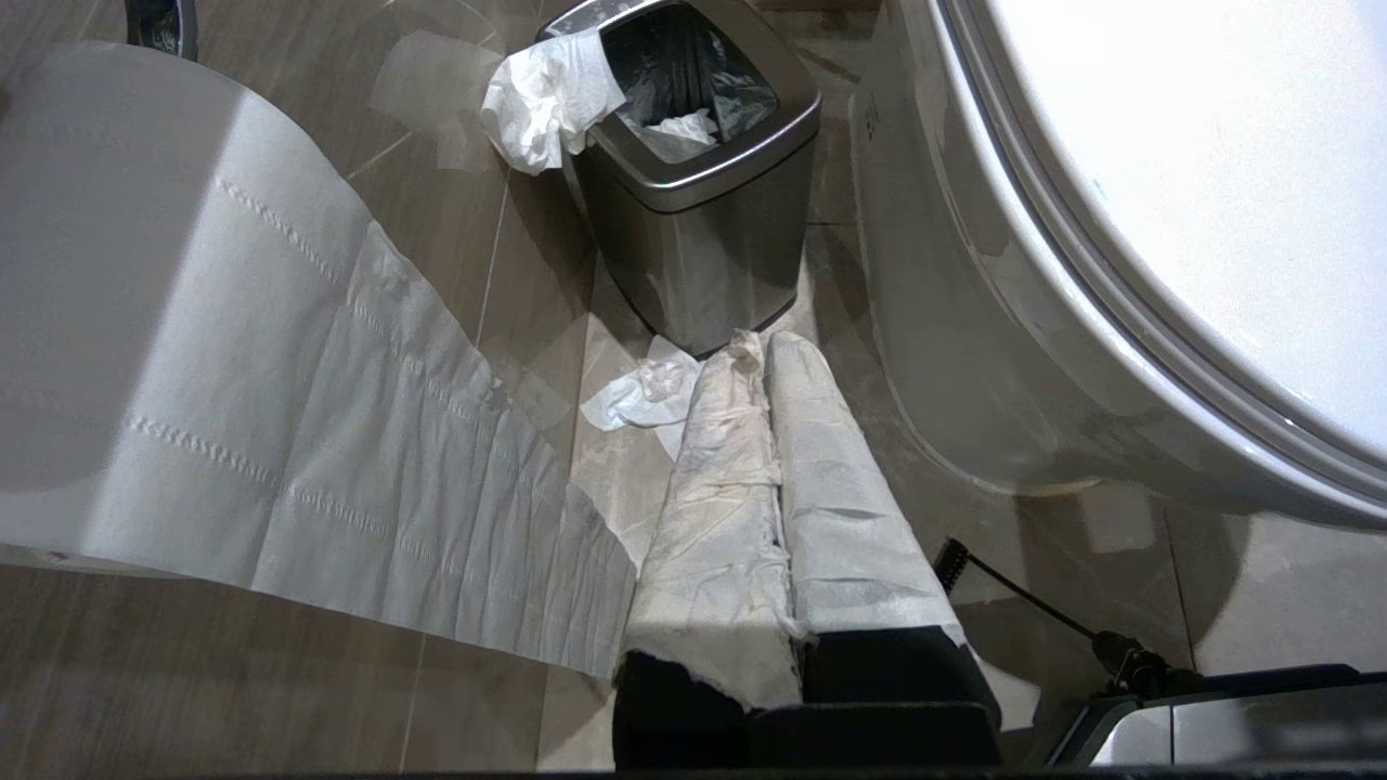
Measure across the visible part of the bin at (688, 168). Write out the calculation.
Real size ≈ 19.9 cm
Endpoints: (578, 190), (813, 145)
Size in the image = sqrt((813 - 578)^2 + (190 - 145)^2) = 239 px
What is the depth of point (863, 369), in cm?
75.0
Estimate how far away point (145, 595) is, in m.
0.23
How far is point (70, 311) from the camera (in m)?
0.12
